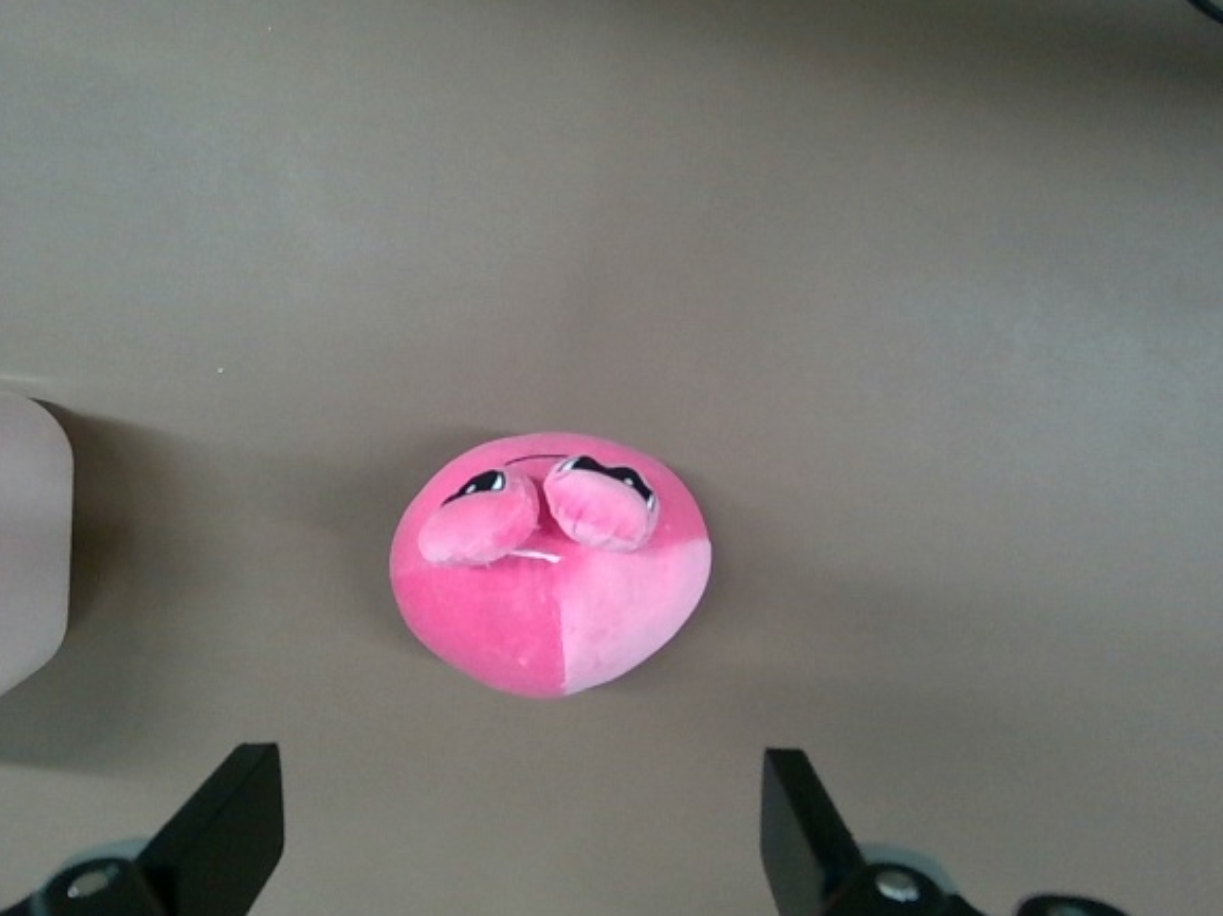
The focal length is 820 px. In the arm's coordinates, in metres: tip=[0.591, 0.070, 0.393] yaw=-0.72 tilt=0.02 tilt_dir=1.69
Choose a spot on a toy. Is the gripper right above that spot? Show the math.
Toy: pixel (553, 563)
Going straight down, the gripper lands at: (565, 539)
Error right in the image ≈ -0.006 m
Error up in the image ≈ -0.012 m
Image right, in the arm's axes = (cos(yaw), sin(yaw)) = (cos(-0.72), sin(-0.72)) = (0.752, -0.659)
Image up, in the arm's axes = (-sin(yaw), cos(yaw)) = (0.659, 0.752)
Move = error right × image right + error up × image up = -0.006 × (0.752, -0.659) + (-0.012) × (0.659, 0.752) = (-0.012, -0.005) m
Target = tip + move = (0.591, 0.070) + (-0.012, -0.005) = (0.579, 0.065) m
Length of the move = √((-0.012)² + (-0.005)²) = 0.013 m
Lined up (within 0.02 m)? 0.013 < 0.02, so yes
